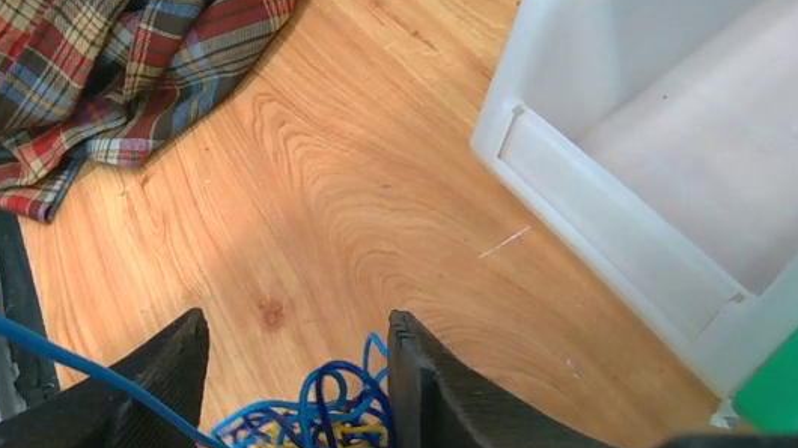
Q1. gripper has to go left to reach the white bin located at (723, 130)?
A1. no

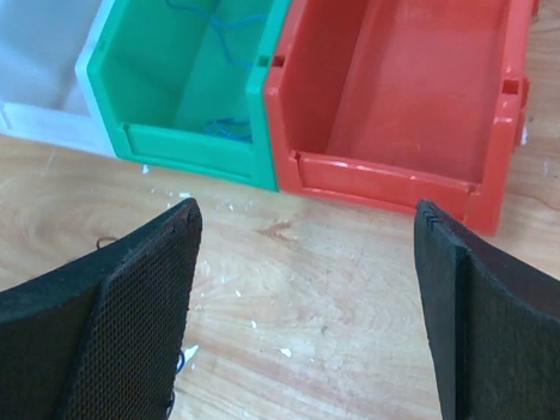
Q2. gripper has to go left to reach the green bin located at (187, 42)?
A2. yes

